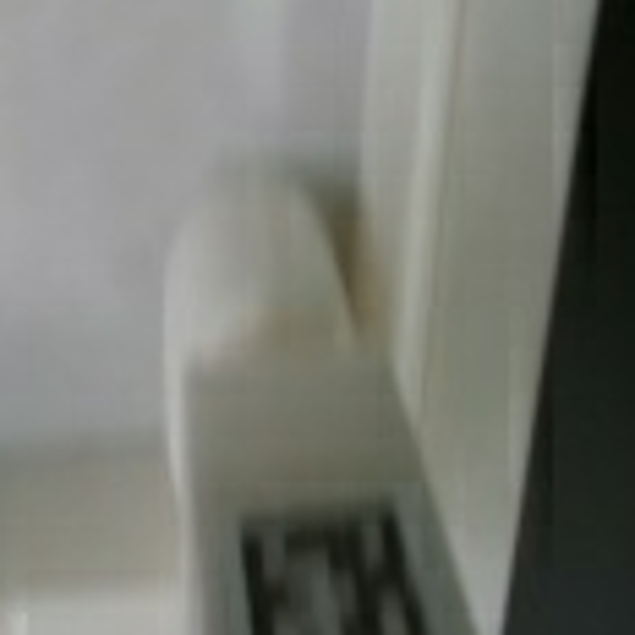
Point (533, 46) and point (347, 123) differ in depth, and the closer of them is point (533, 46).
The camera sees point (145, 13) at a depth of 0.142 meters.
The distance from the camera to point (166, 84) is 0.146 meters.
